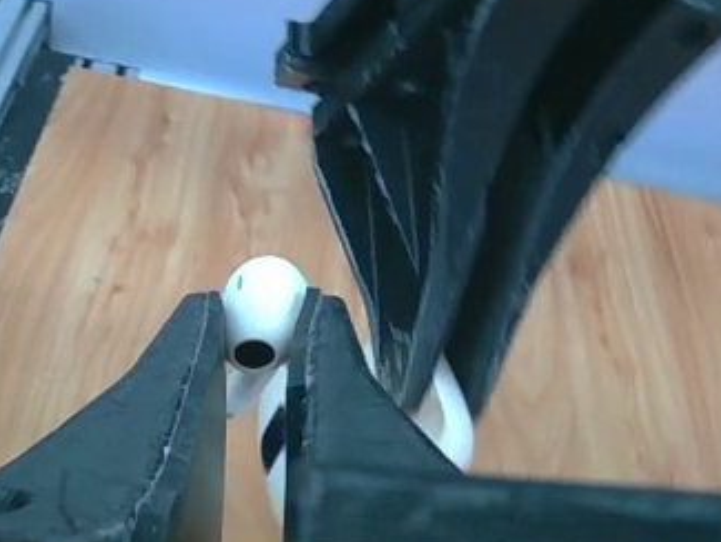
<question>How much distance separates the camera from point x=231, y=267? Tell me briefly.</question>
<answer>Measured from the camera, point x=231, y=267 is 67.2 cm away.</answer>
<question>What's the length of the vector from point x=231, y=267 to point x=628, y=507? Tell me briefly.</question>
<answer>Between point x=231, y=267 and point x=628, y=507, the distance is 64.6 cm.</answer>
<question>Which sits closer to the camera, point x=628, y=507 or point x=14, y=472, in this frame? Tell me briefly.</question>
<answer>Depth-wise, of point x=628, y=507 and point x=14, y=472, the nearer is point x=628, y=507.</answer>
<question>i need the depth for point x=18, y=489
Tell me briefly.</question>
<answer>From the lens, point x=18, y=489 is about 7.6 cm away.</answer>
